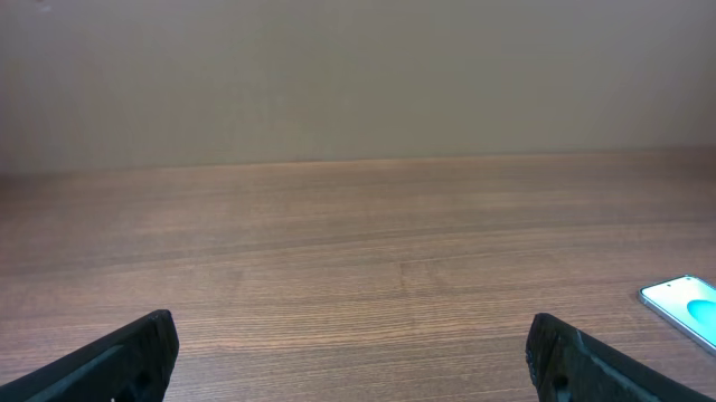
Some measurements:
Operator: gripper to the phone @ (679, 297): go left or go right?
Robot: Right.
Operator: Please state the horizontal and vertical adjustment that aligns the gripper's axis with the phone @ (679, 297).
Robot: Right 29.4 cm, down 15.0 cm.
